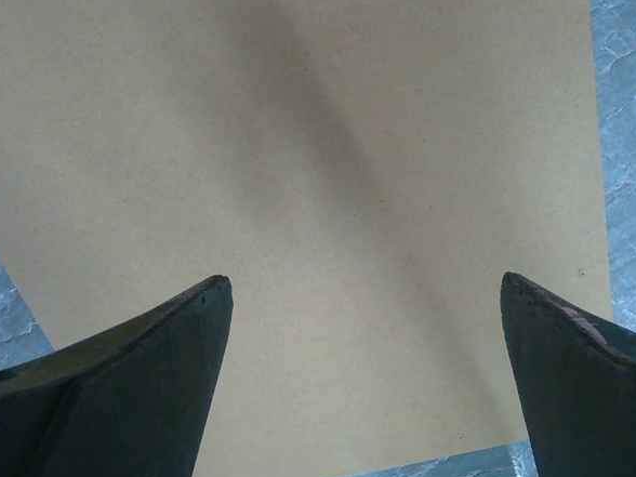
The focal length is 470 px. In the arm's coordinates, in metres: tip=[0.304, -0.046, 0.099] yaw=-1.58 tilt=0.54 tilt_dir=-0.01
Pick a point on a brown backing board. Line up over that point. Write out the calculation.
Brown backing board: pixel (306, 130)
Where the gripper would land: (364, 202)
Gap right in the picture ~ -0.027 m
Gap up in the picture ~ 0.036 m
Picture right, in the arm's axes = (cos(yaw), sin(yaw)) = (cos(-1.58), sin(-1.58)) = (-0.009, -1.000)
Picture up, in the arm's axes = (-sin(yaw), cos(yaw)) = (1.000, -0.009)
Move = gap right * picture right + gap up * picture up = -0.027 * (-0.009, -1.000) + 0.036 * (1.000, -0.009) = (0.036, 0.027) m
New position = tip + move = (0.304, -0.046) + (0.036, 0.027) = (0.340, -0.019) m
Length of the move = sqrt(0.036**2 + 0.027**2) = 0.045 m
Lined up to begin with (within 0.02 m)? 0.045 >= 0.02, so no
